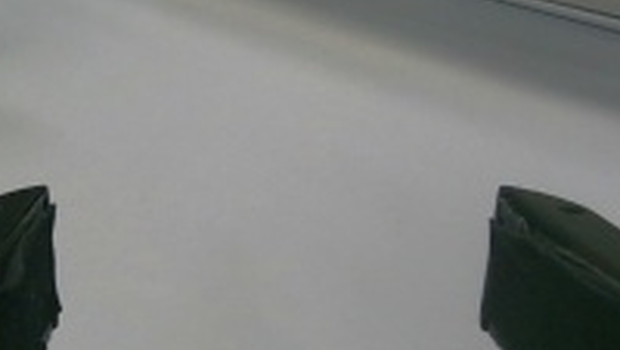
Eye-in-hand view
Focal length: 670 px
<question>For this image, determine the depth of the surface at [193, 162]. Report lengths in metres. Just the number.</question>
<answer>0.237</answer>
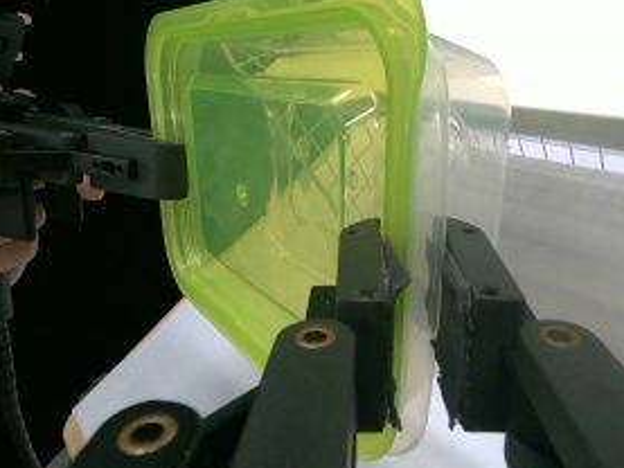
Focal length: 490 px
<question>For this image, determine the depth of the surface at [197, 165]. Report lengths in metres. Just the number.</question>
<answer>0.248</answer>
